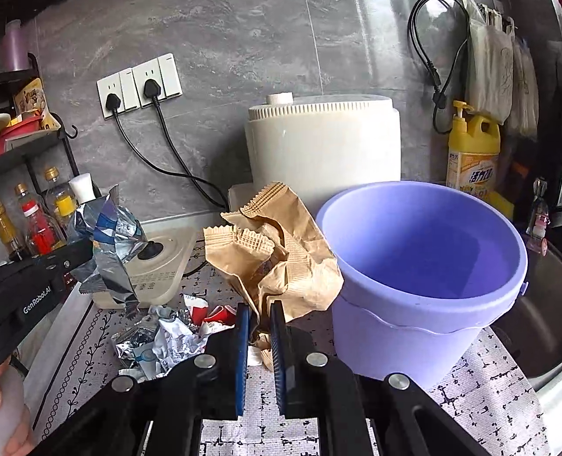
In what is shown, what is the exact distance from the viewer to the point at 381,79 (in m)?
0.449

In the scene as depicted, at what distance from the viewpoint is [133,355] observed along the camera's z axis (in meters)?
0.276

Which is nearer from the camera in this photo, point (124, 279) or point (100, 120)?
point (124, 279)

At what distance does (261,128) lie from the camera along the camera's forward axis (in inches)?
11.50

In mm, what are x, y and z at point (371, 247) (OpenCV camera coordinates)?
(108, 23, 309)

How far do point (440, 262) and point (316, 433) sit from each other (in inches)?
9.28

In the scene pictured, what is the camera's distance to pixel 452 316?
127mm

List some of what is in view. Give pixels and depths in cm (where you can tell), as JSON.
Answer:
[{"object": "crumpled brown paper wrapper", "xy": [279, 246], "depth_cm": 13.4}, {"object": "purple bucket", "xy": [423, 272], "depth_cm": 30.3}, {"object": "yellow detergent bottle", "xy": [474, 154], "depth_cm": 44.4}, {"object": "steel sink", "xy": [555, 334]}]

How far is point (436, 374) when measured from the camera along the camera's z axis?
194 mm

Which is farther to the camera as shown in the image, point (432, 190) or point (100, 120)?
point (100, 120)

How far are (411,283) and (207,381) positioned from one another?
31.0 cm

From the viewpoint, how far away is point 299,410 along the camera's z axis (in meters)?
0.061

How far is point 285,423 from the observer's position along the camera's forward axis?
0.723 ft

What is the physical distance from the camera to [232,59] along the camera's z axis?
1.380ft

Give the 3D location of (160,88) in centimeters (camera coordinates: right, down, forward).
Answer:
(-22.0, -26.6, 42.1)

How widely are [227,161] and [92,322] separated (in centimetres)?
39.9

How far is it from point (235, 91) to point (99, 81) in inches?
11.30

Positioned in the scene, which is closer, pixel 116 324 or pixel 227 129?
pixel 116 324
